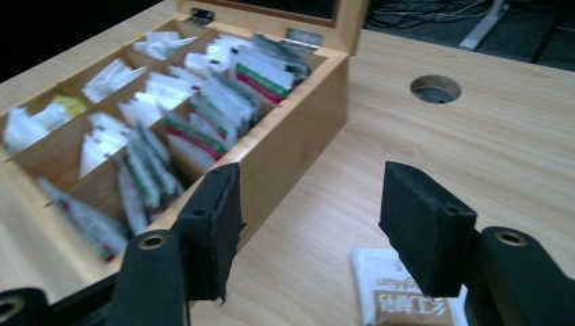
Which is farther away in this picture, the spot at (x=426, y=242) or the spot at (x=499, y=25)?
The spot at (x=499, y=25)

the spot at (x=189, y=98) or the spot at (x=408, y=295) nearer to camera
The spot at (x=408, y=295)

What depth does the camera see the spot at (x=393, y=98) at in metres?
Around 0.308 metres

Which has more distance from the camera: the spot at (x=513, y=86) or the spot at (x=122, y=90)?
The spot at (x=513, y=86)

